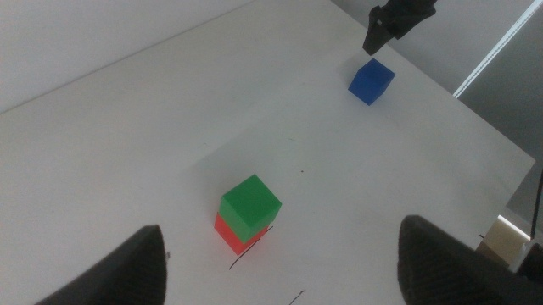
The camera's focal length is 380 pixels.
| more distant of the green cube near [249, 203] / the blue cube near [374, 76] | the blue cube |
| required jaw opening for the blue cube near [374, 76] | 5.7cm |
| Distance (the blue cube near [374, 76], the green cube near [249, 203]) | 37.6cm |
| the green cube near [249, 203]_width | 6.8cm |
